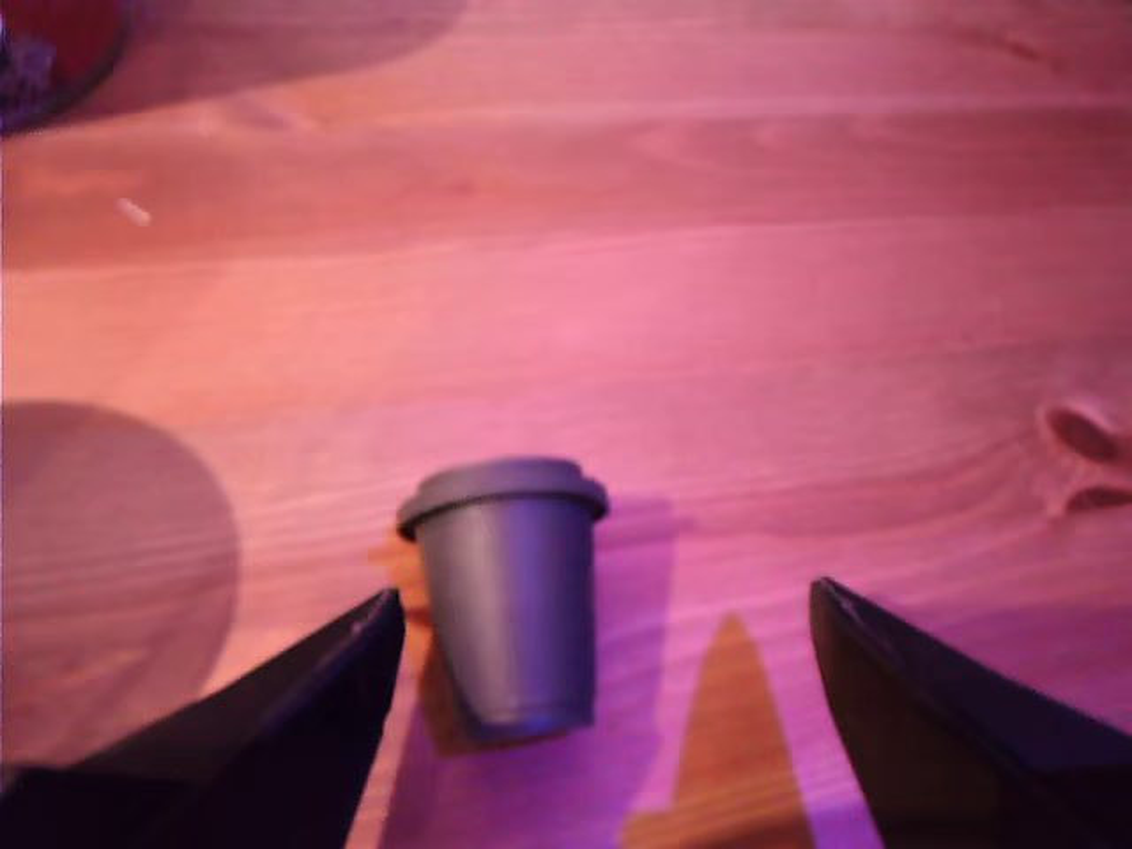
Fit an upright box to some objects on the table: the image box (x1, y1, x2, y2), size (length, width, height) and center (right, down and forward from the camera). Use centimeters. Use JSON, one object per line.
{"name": "gray plastic cup", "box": [398, 458, 608, 741], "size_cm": [3.9, 3.3, 3.4], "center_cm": [-0.8, 3.1, 13.1]}

